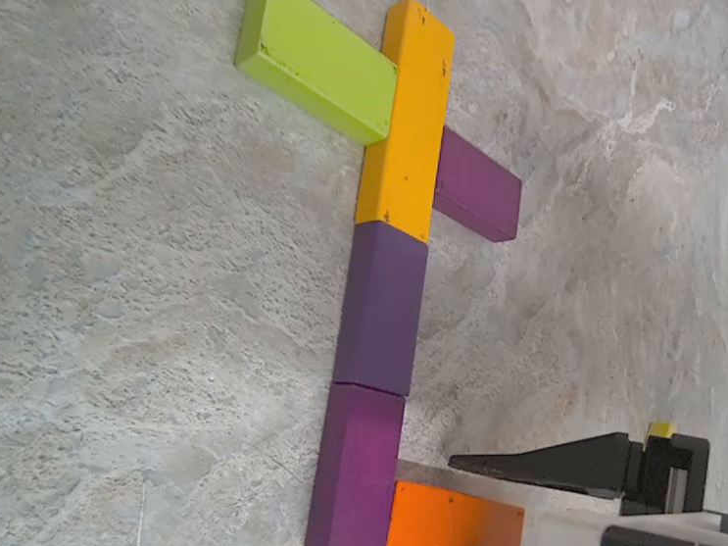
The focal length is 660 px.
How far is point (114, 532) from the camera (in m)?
0.191
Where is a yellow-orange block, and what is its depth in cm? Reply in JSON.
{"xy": [408, 110], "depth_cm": 26.4}
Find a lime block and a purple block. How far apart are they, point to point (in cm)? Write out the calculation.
Lime block: pixel (314, 57), depth ≈ 23.2 cm
Purple block: pixel (479, 188), depth ≈ 29.7 cm
Difference in the image plane ≈ 7.0 cm
Depth difference = 29.7 - 23.2 = 6.5 cm
Total distance = √(difference in the image plane² + depth difference²) = √(7.0² + 6.5²) = 9.6 cm
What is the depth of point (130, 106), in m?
0.197
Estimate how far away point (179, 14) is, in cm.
20.9
